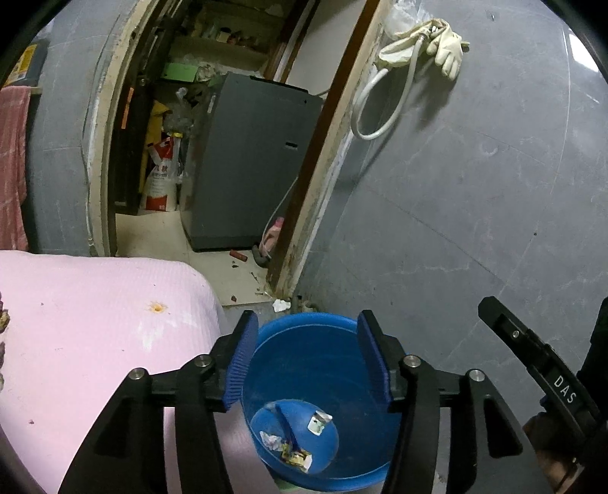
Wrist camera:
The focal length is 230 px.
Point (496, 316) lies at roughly twelve centimetres from the camera.
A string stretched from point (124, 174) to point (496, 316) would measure one hundred fifty-nine centimetres.
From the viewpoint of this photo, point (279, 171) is one hundred six centimetres away.
